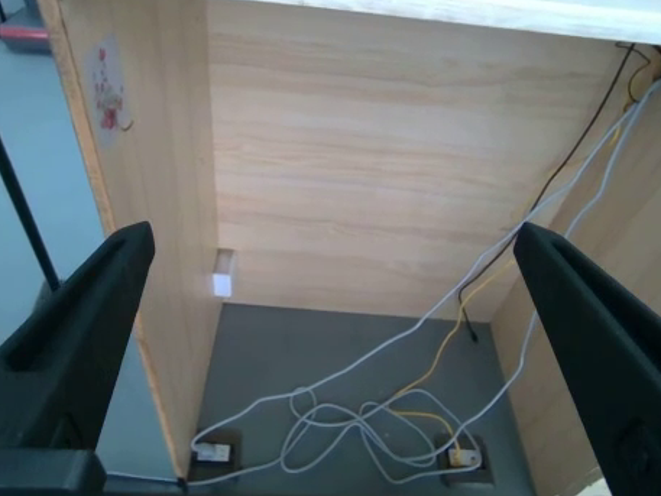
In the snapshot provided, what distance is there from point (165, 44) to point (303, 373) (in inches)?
33.07

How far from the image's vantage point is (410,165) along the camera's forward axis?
3.262 feet

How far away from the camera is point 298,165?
0.98 metres

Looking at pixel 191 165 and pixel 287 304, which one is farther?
pixel 287 304

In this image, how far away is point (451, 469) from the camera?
1.09 metres

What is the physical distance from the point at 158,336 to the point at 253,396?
0.54 metres

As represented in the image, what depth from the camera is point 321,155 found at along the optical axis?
0.97 meters

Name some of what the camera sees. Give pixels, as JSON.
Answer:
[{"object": "cables", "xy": [362, 421]}]

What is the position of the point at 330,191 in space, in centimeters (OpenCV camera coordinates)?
(0.0, -11.6, 103.1)

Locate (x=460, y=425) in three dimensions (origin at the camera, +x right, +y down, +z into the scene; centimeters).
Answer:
(30.6, 42.1, 115.4)

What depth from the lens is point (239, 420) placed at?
42.93 inches

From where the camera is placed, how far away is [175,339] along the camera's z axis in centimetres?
75.4

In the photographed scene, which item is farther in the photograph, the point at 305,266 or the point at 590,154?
the point at 305,266

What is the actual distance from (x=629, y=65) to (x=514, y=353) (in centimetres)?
67.9

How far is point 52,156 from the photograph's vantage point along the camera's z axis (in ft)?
4.59

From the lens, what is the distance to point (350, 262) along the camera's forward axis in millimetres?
1187

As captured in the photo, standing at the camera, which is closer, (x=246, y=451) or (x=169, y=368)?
(x=169, y=368)

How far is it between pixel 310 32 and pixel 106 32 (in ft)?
1.58
